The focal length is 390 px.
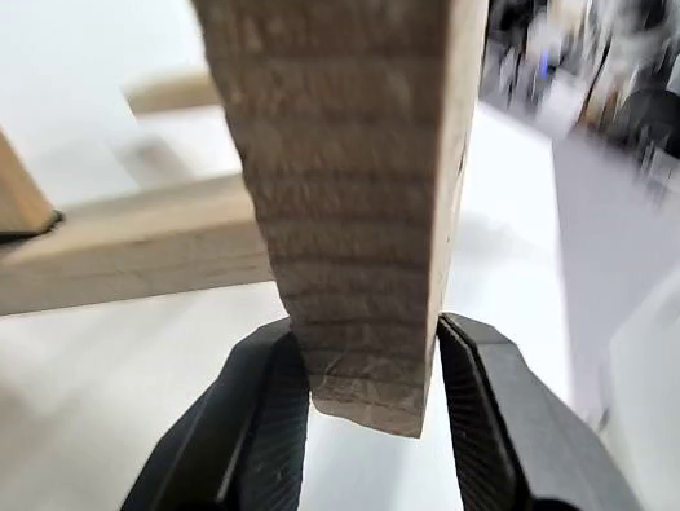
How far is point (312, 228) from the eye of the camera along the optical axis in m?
0.06

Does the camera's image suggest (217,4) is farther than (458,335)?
No

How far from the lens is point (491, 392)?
61mm

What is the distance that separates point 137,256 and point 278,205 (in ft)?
0.20

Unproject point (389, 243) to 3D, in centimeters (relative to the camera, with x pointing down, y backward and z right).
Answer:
(-0.2, -6.2, 0.8)

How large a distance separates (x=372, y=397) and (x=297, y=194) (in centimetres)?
5.0

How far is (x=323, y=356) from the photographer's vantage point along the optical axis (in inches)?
3.18

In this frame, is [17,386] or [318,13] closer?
[318,13]

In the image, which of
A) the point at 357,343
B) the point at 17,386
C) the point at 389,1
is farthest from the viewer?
the point at 17,386

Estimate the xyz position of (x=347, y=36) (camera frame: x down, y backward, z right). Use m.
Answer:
(-0.025, -0.048, 0.001)

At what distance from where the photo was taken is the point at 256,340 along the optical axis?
7.7 cm

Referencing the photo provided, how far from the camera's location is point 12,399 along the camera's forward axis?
165 millimetres

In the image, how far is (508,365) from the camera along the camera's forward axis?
0.07 metres

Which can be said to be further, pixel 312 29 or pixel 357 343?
pixel 357 343

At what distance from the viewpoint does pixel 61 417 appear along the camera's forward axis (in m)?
0.17

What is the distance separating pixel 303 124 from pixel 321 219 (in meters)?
0.01

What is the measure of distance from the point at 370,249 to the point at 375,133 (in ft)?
0.06

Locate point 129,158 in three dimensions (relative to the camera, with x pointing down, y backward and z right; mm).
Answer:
(-67, -299, -148)

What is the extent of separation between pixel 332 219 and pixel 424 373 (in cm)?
3.9

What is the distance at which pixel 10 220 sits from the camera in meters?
0.12

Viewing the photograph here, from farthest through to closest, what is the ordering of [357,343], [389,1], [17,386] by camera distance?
1. [17,386]
2. [357,343]
3. [389,1]

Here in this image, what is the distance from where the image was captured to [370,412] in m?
0.09

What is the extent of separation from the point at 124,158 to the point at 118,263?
0.22 m
